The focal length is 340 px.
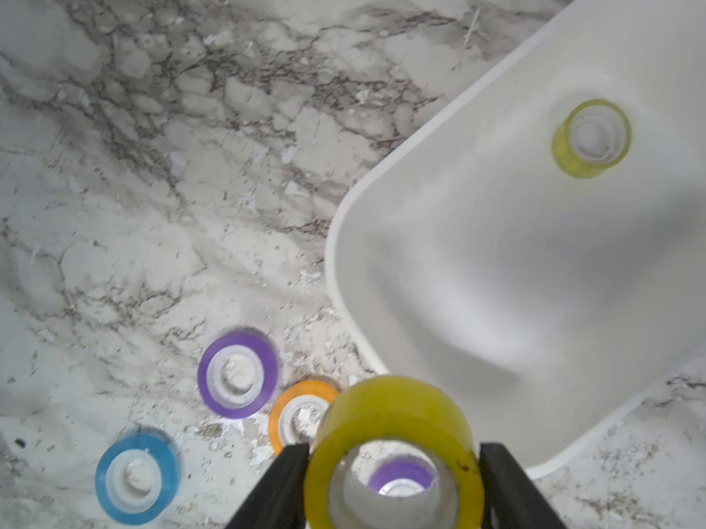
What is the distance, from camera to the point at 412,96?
0.785 feet

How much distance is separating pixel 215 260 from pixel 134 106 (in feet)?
0.40

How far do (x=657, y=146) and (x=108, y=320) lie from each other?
1.281 feet

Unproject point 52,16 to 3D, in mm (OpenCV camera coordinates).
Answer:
(-220, -171, 280)

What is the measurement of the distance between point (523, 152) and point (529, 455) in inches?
6.76

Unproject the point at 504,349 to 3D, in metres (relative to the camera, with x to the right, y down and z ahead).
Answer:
(0.101, 0.052, 0.217)

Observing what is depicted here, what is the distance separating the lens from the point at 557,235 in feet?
0.70

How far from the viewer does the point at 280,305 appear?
245 millimetres

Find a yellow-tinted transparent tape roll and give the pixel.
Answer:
(396, 408)

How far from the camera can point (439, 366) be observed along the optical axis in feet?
0.73

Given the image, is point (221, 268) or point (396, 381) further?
point (221, 268)

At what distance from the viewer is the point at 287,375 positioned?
242 millimetres

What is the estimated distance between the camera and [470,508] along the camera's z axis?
8.0cm

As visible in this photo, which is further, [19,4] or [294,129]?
[19,4]

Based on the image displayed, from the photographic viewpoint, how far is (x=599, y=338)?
0.661ft

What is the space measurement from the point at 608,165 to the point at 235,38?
265mm

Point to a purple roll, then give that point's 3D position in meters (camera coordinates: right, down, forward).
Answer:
(401,479), at (0.032, 0.131, 0.219)

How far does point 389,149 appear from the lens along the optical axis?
9.42 inches

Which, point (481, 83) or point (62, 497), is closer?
point (481, 83)
